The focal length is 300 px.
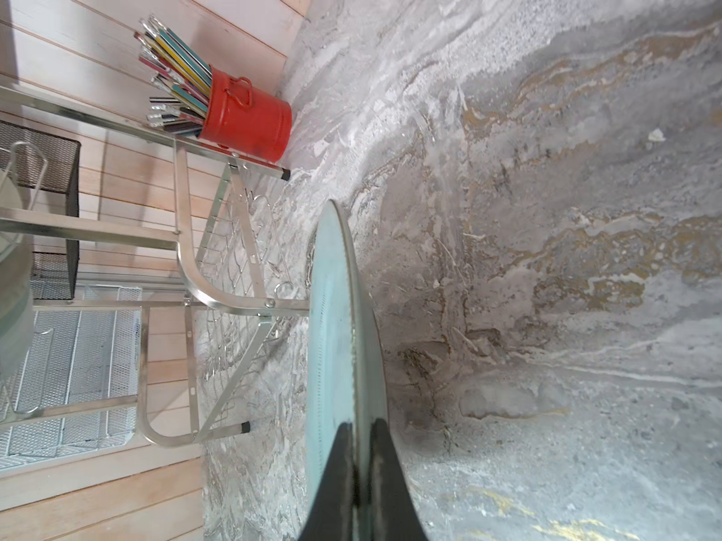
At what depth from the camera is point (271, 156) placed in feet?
1.565

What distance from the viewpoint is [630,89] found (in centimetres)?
15.4

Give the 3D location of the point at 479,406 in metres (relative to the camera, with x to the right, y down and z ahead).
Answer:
(0.079, 0.085, 0.203)

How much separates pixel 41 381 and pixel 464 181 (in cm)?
84.7

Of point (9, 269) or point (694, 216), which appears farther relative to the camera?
point (9, 269)

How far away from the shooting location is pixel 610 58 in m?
0.161

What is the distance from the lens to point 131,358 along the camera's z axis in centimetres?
69.8

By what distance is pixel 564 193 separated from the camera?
17.3cm

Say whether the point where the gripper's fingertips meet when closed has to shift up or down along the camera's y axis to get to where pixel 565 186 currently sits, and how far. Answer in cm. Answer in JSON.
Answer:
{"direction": "up", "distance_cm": 9.4}

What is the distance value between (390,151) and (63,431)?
2.533 ft

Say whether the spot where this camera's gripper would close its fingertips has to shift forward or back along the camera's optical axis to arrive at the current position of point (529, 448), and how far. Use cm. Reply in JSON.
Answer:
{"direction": "forward", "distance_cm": 8.2}

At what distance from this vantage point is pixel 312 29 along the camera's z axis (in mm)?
432

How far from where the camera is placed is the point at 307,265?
1.292ft

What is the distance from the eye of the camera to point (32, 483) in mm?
599

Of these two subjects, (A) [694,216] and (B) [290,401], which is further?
(B) [290,401]

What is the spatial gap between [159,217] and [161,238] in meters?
0.567

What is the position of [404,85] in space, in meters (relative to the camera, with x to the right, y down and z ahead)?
(0.040, -0.162, 0.281)

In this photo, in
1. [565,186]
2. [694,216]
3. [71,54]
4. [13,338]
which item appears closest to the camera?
[694,216]

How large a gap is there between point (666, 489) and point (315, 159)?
0.398 metres

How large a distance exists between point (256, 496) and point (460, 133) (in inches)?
20.81

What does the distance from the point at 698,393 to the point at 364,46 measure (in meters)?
0.373

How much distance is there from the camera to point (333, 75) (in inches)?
14.83

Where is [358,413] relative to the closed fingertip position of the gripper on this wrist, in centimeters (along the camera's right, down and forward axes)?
(0.1, -1.2, -1.2)

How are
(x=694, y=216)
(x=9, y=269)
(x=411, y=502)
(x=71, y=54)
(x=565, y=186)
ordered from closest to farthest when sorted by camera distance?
(x=411, y=502), (x=694, y=216), (x=565, y=186), (x=9, y=269), (x=71, y=54)

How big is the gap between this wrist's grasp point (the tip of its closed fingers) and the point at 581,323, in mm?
138

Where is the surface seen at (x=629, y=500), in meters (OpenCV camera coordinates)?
(0.124, 0.099, 0.142)

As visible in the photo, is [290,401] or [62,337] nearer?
[290,401]
